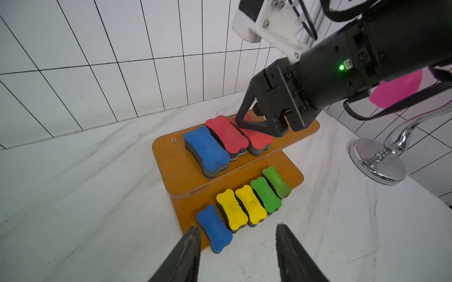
In this image, the blue eraser @ (219, 234) sits on the gripper's left.
Distance from the fingertips to the red eraser @ (233, 141): 13.8 cm.
In the gripper's forward direction, the gap from the tips to the blue eraser @ (219, 234) measures 10.9 cm.
As shown by the wrist cam, the gripper reaches the blue eraser @ (219, 234) in aim by moving down.
